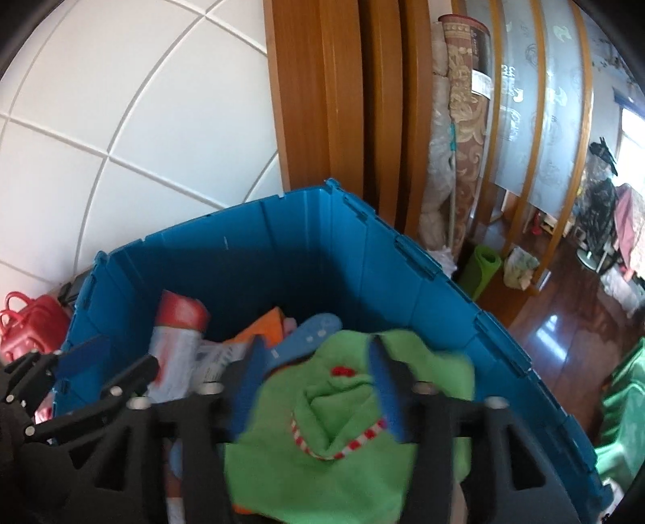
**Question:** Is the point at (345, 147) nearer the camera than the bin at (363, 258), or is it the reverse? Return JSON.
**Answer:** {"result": "bin at (363, 258)"}

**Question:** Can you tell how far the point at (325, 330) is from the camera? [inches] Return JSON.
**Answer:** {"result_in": 11.9}

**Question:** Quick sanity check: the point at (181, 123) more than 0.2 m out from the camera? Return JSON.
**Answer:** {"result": true}

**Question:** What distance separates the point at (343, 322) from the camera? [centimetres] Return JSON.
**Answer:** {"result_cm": 42.6}

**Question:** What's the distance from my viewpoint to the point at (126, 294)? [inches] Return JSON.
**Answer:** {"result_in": 12.3}

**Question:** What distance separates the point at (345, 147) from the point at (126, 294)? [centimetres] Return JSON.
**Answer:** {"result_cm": 57.1}

